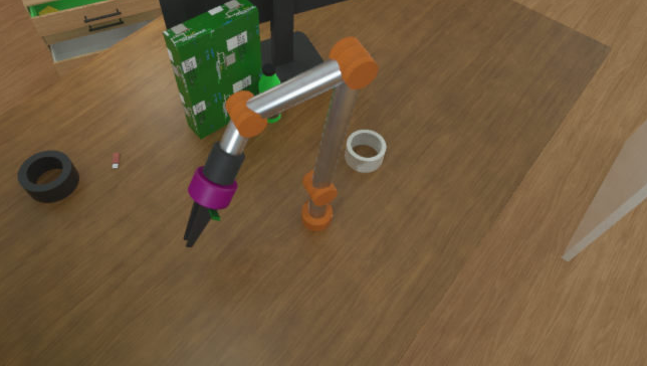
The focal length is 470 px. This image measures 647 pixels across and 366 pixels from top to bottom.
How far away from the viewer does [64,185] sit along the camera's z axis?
104.8cm

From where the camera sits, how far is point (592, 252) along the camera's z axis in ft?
6.624

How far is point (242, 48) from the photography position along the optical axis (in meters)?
1.066

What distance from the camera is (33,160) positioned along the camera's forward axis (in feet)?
3.491

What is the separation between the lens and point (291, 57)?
1326 millimetres

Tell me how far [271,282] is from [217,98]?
0.450 meters

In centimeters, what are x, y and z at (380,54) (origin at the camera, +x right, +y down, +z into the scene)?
(16.6, -37.4, 139.3)

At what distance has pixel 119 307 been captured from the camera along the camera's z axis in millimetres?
945

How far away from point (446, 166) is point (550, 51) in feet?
1.904

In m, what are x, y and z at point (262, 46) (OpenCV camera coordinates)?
(-0.174, -0.390, 1.366)

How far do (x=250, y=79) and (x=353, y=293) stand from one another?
56.3 centimetres

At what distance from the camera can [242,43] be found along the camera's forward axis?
1055mm

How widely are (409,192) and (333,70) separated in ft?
1.663

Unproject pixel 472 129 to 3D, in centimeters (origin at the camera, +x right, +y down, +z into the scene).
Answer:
(39.4, -14.2, 125.8)

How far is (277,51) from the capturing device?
50.54 inches

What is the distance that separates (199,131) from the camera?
115.7cm
